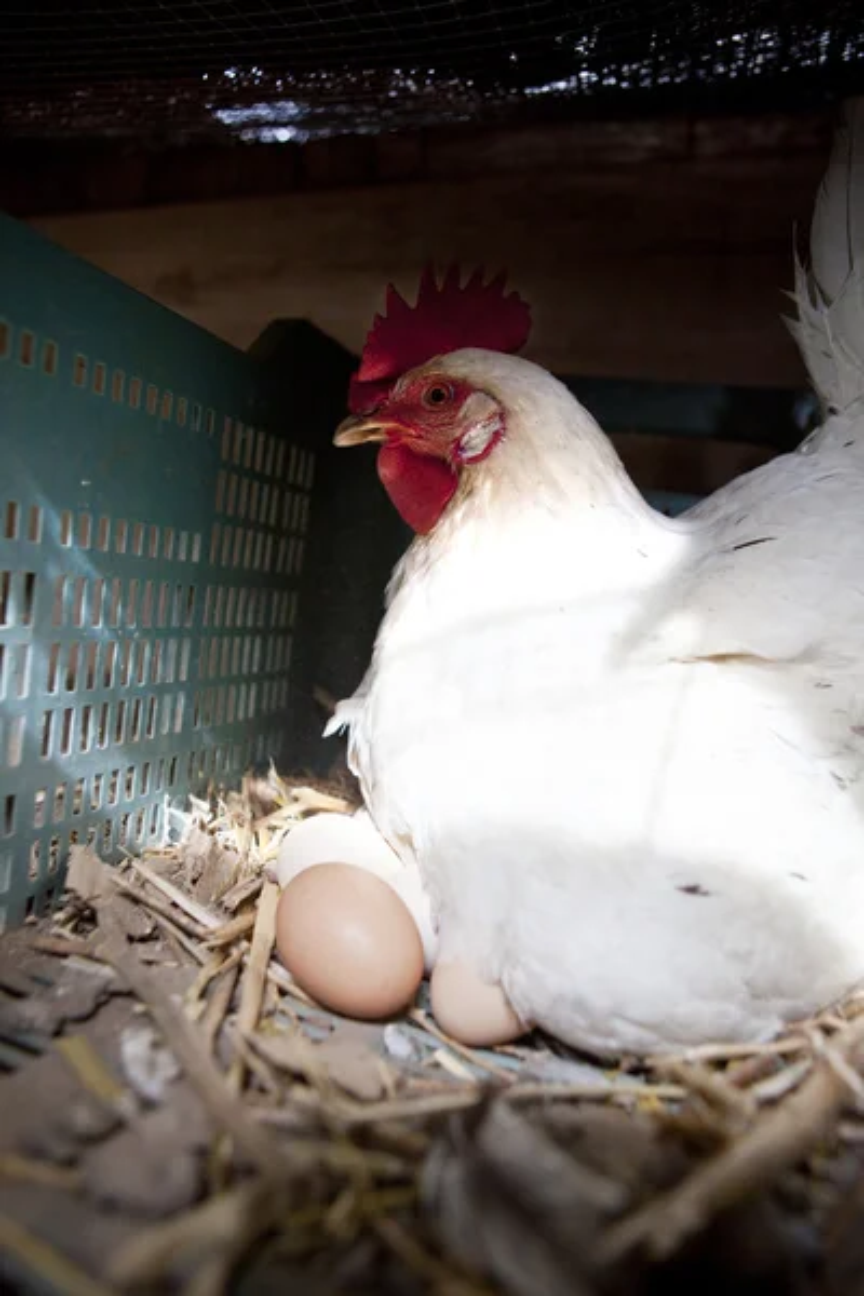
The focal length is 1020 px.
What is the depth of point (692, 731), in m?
0.32
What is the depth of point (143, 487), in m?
0.40
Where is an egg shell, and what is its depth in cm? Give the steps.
Position in the image: (348, 940)
Endpoints: (299, 875), (402, 1007)
Span in pixels = sqrt((402 - 299)^2 + (1007 - 875)^2) = 167 px
Real span: about 5.4 cm
Depth = focal length * real span / span in pixels = 1020 * 5.4 / 167 = 33.0 cm
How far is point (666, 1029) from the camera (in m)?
0.30
